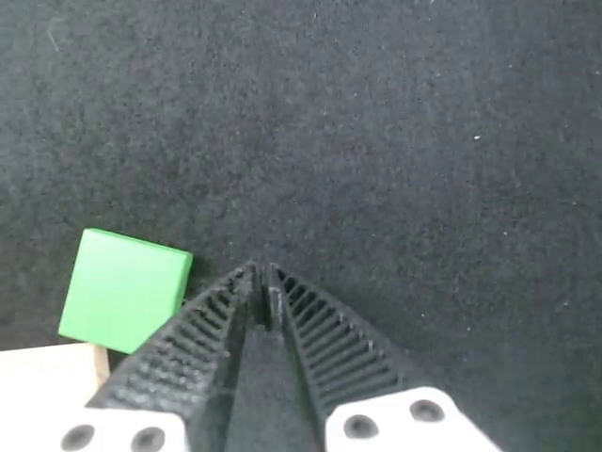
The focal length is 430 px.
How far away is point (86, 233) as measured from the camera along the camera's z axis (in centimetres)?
13.9

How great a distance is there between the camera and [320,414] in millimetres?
80

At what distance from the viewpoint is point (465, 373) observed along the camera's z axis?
0.137m

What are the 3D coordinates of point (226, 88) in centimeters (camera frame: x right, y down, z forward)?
(-2.3, -4.4, 14.4)

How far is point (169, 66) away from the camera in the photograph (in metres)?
0.146

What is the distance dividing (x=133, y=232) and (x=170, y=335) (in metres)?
0.061

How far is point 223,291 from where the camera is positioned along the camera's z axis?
0.112m

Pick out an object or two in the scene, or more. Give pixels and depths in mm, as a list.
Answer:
- green square (122, 287): 138 mm

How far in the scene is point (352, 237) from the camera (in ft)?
0.461

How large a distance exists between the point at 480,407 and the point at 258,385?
71mm

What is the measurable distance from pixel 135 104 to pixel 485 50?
4.62 inches

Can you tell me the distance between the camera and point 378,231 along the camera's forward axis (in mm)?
140

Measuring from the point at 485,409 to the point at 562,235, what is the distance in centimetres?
6.0

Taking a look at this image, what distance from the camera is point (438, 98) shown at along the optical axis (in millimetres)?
139

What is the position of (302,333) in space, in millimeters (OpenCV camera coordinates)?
(2, 26, 99)
